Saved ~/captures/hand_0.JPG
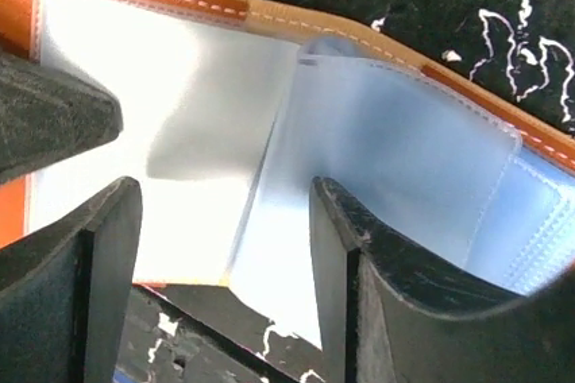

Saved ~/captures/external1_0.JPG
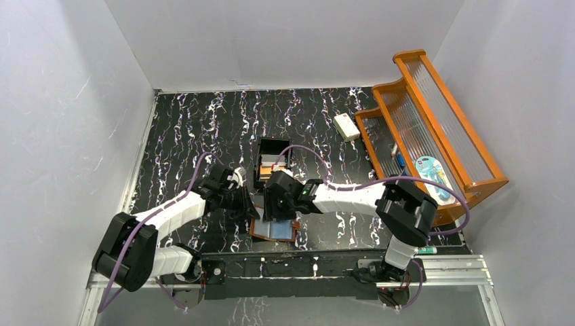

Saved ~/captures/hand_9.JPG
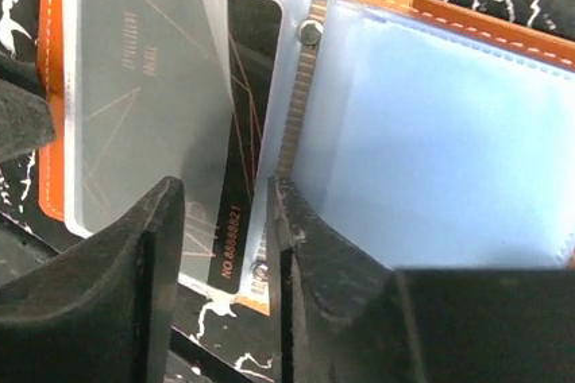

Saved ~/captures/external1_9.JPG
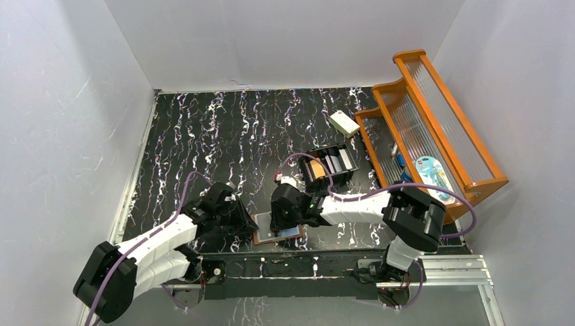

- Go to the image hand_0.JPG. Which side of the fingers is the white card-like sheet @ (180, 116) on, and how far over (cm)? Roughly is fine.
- 1 centimeter left
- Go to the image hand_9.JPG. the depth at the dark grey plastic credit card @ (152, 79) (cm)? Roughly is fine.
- 15 centimeters
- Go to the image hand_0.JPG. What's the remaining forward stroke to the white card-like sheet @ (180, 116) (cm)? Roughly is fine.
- 1 centimeter
